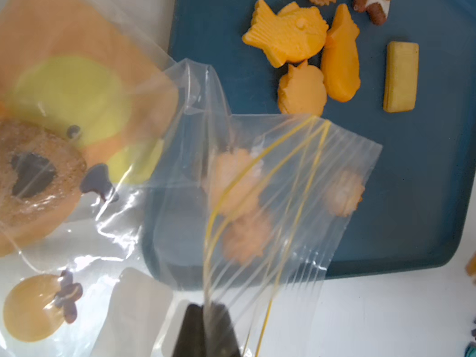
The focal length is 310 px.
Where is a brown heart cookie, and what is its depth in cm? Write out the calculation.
Location: (28, 168)
Edges: (25, 121), (25, 222)
Apparent size = 222 - 121 = 101 px
Actual size ≈ 4.6 cm
Depth = focal length * actual size / apparent size = 310 * 4.6 / 101 = 14.1 cm
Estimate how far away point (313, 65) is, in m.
0.221
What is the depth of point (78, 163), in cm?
15.4
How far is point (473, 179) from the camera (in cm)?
34.4
